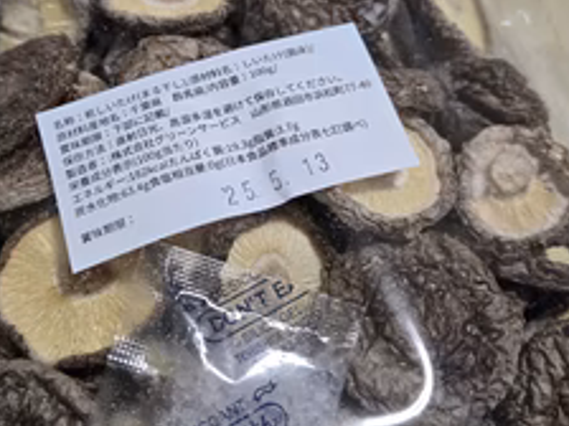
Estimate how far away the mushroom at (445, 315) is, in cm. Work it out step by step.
Opposite edges: (434, 230), (434, 417)
Physical size: about 4.5 cm
Size in pixels = 417 - 230 = 187 px
Focal length: about 670 px
Depth = focal length * physical size / size in pixels = 670 * 4.5 / 187 = 16.1 cm
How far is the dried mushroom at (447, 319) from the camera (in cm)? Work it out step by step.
Opposite edges: (434, 231), (434, 416)
Physical size: about 4.5 cm
Size in pixels = 416 - 231 = 185 px
Depth = focal length * physical size / size in pixels = 670 * 4.5 / 185 = 16.3 cm
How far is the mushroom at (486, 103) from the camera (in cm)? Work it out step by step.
Opposite edges: (441, 117), (548, 117)
Physical size: about 2.8 cm
Size in pixels = 548 - 441 = 107 px
Depth = focal length * physical size / size in pixels = 670 * 2.8 / 107 = 17.5 cm
